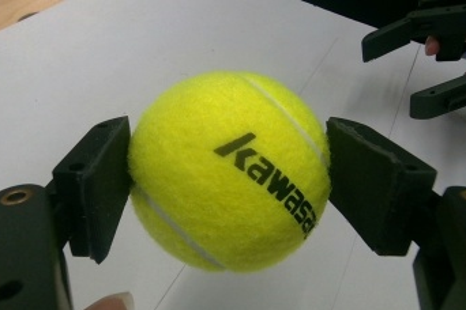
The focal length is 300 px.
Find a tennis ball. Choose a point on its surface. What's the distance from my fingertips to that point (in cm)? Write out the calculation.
Where the fingertips would meet: pixel (221, 150), depth ≈ 10.8 cm
Tennis ball: pixel (229, 147), depth ≈ 6.7 cm
Forward = object depth - fingertip depth = 6.7 - 10.8 = -4.1 cm
Right of the fingertips ≈ 0.0 cm
Down from the fingertips ≈ 0.1 cm
Straight-line distance = √(forward² + right² + down²) = √((-4.1)² + 0.0² + 0.1²) = 4.1 cm
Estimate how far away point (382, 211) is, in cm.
7.6
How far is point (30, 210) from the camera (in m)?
0.066
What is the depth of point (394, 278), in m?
0.201
